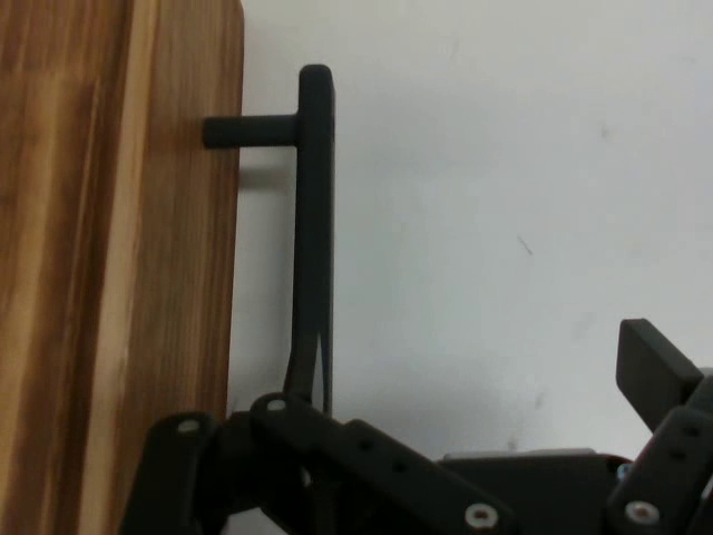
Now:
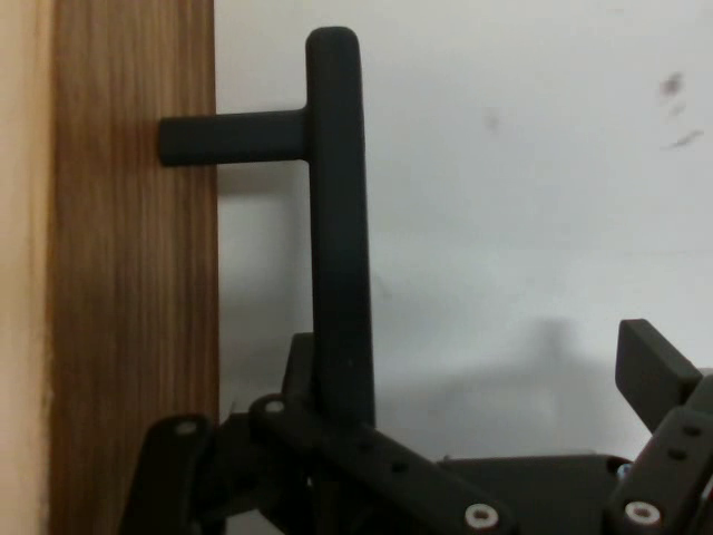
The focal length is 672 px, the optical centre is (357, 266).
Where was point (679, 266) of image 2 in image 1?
out of view
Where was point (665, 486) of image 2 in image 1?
on the gripper
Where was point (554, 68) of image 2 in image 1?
[647, 99]
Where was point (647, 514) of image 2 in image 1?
on the gripper
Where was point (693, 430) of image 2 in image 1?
on the gripper
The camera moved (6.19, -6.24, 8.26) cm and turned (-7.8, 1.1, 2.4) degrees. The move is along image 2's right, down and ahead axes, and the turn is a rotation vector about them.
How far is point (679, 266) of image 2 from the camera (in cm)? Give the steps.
Match in image 1: out of view, so can't triangulate
Estimated depth ≈ 22.2 cm
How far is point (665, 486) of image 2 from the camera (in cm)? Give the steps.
Match in image 1: it moves with the camera, so can't triangulate
Estimated depth ≈ 9.8 cm
